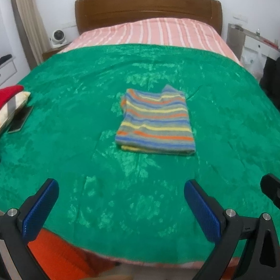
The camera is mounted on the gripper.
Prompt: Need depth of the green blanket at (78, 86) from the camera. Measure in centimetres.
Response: approximately 55.7 cm

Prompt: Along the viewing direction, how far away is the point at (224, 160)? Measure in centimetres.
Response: approximately 33.9 cm

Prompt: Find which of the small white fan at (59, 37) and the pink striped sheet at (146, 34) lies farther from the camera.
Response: the small white fan

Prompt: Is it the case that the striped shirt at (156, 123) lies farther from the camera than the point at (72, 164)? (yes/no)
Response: yes

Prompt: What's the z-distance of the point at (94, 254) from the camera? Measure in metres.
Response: approximately 0.214 m

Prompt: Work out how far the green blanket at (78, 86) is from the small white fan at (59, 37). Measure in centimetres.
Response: approximately 169.3 cm

